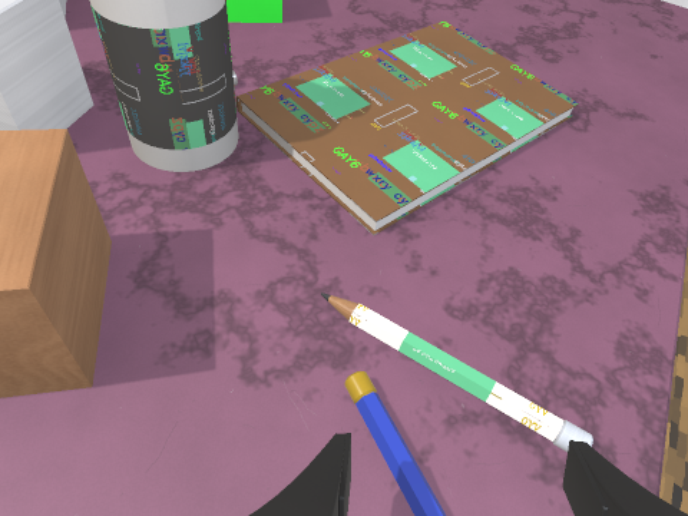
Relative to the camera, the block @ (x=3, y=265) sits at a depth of 164 mm.
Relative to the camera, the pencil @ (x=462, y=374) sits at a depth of 213 mm.
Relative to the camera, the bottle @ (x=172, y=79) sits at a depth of 246 mm.
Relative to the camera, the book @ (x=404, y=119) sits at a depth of 316 mm.
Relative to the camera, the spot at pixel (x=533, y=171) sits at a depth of 312 mm.
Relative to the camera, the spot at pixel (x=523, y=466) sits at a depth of 202 mm.
